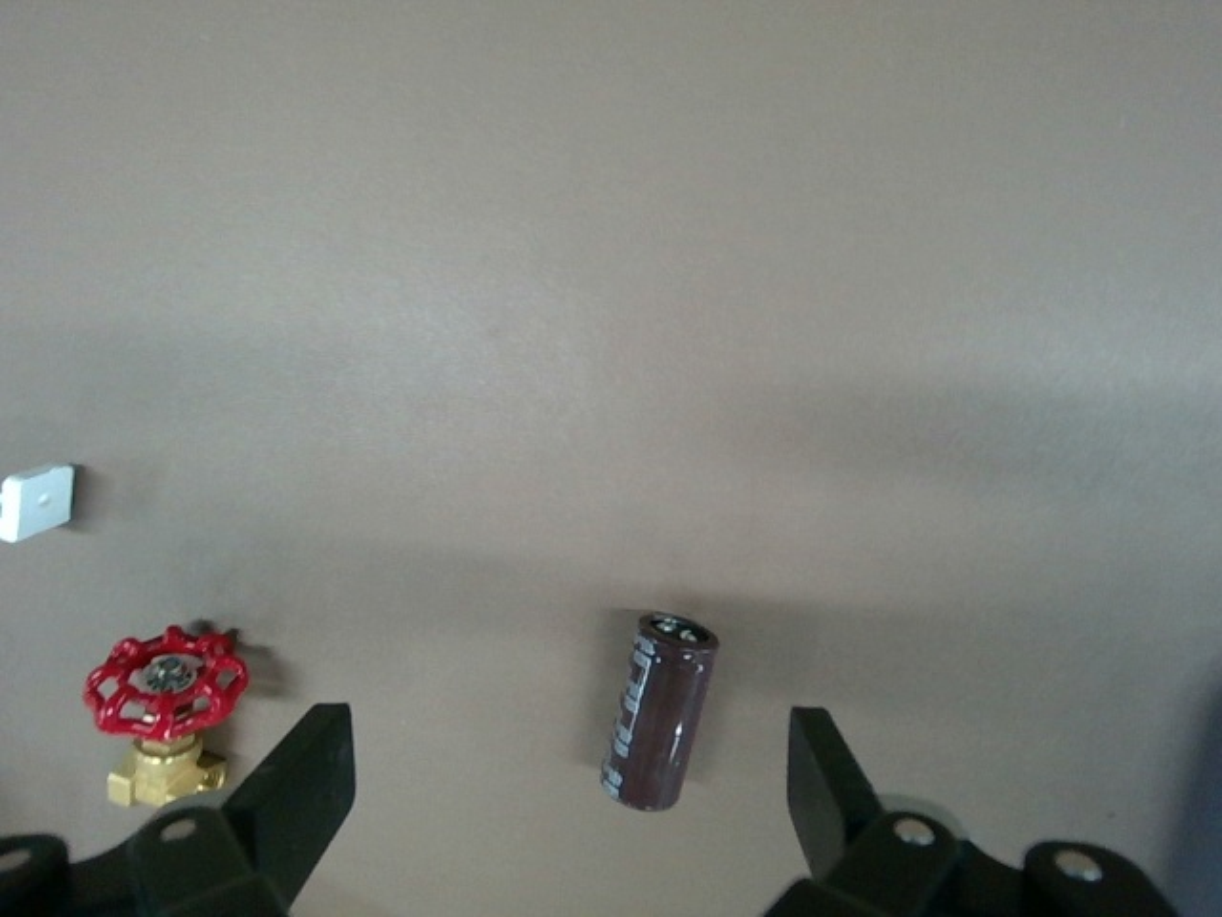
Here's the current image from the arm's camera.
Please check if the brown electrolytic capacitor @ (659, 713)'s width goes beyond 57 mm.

No.

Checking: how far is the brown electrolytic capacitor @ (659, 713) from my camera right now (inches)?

9.8 in.

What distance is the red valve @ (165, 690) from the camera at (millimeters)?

262 mm.

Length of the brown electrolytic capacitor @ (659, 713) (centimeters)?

6.7 cm.

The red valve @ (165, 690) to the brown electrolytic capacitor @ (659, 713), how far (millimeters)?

176 mm.

